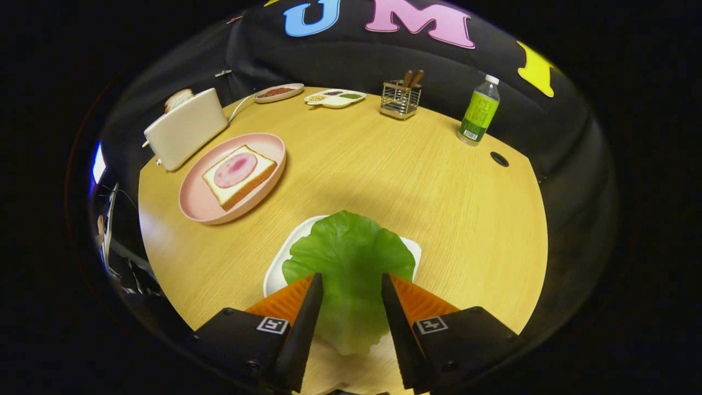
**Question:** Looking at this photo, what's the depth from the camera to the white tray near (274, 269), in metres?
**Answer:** 0.162 m

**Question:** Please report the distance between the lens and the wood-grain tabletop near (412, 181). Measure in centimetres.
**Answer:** 26.4 cm

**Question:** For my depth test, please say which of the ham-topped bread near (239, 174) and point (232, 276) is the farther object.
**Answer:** the ham-topped bread near (239, 174)

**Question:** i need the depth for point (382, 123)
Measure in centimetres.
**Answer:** 38.6 cm

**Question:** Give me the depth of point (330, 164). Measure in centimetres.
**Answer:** 29.0 cm

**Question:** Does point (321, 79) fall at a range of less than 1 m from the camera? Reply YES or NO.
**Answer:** YES

